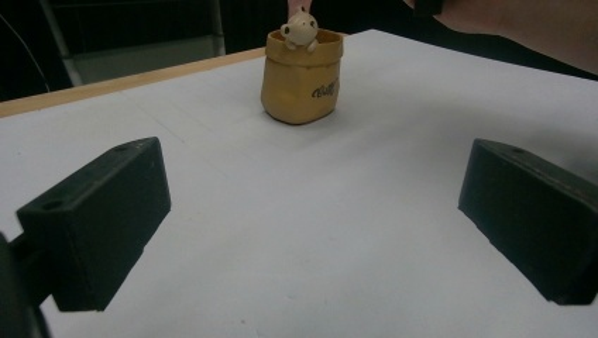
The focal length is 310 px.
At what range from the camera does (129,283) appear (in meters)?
0.161

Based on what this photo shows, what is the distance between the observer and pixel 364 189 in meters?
0.234

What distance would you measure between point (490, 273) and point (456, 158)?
12.5 centimetres

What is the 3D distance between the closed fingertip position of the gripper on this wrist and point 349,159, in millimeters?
162

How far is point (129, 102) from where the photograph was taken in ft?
1.102

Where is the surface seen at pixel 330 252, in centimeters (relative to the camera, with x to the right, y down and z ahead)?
(1.9, 5.0, 18.5)

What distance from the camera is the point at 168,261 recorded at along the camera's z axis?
17.4 centimetres

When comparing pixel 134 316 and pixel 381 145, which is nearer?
pixel 134 316

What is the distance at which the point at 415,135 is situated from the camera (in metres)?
0.304

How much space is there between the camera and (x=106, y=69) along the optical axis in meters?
1.469

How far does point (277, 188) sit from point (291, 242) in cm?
5.3

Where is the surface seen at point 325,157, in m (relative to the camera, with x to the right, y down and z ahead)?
(0.022, -0.011, 0.266)

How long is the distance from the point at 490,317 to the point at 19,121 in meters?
0.409

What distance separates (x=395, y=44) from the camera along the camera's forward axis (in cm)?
58.7

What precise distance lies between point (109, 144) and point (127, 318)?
0.173m

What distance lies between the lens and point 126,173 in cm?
7.2

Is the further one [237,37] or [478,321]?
[237,37]

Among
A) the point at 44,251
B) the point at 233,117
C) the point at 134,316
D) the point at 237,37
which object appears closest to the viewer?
the point at 44,251

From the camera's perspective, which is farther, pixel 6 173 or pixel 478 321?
pixel 6 173

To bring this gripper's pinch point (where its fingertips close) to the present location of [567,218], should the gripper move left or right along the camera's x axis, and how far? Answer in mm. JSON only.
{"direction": "right", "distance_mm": 46}

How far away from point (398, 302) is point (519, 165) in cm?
11.6

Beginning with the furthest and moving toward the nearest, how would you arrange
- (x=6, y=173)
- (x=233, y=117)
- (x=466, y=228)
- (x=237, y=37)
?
(x=237, y=37)
(x=233, y=117)
(x=6, y=173)
(x=466, y=228)

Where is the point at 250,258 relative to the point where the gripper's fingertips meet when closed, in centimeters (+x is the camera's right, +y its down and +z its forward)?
(-3.3, 5.7, 7.1)

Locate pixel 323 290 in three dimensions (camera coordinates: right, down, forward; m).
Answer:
(0.013, 0.065, 0.164)

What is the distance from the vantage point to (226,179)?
0.770ft

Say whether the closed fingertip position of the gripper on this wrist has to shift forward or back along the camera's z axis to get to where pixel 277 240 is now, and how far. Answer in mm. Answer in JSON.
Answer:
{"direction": "forward", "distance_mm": 83}

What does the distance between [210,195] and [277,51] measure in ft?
0.473
